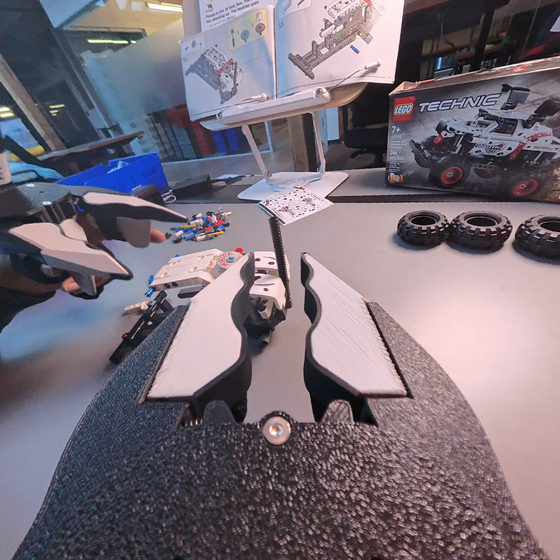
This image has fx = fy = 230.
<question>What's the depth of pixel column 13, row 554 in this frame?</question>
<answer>approx. 14.7 cm</answer>
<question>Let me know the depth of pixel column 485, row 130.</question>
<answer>approx. 30.3 cm</answer>
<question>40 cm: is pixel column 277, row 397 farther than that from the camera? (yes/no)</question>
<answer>no</answer>
